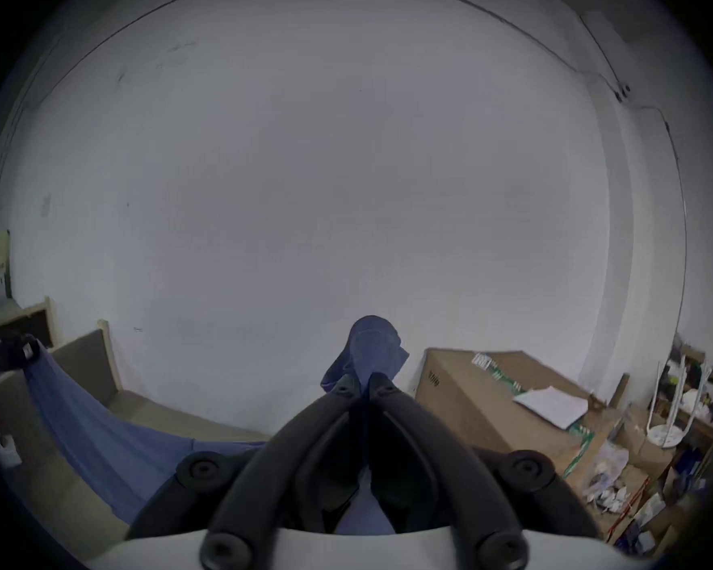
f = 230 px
Can you tell how far point column 263, row 262 is from the camera? Measure in millimetres.

740 millimeters

How far away from the viewer does point column 300, row 331 sit? Measure in millimetres.

791 millimeters

What's the distance from my viewpoint to point column 309, row 317? Measure in millimetres.

786 millimeters

